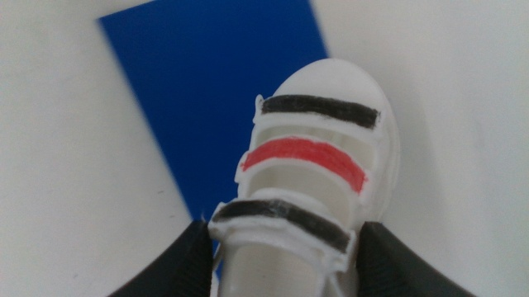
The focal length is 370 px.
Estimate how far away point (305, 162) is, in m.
0.110
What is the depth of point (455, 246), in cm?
23.2
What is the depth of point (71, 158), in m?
0.167
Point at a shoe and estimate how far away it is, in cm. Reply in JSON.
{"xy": [318, 157], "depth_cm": 11.1}
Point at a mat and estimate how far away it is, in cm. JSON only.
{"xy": [207, 99], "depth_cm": 18.0}
